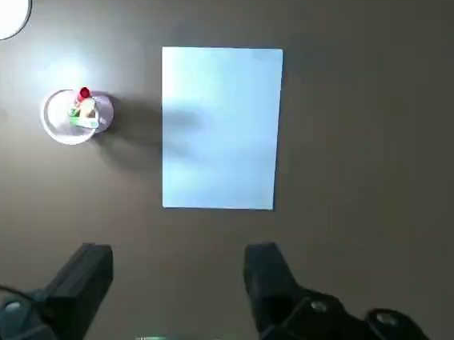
I'd like the real length of the white paper sheet, please. Answer in inches. Digits only. Answer: 11.7
Between the desk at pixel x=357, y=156 and the white paper sheet at pixel x=222, y=129, how far is it, in inches? Digits only. Answer: 10.3
Is the white paper sheet small enough across to fit a 3 in opening? Answer yes or no. Answer: no
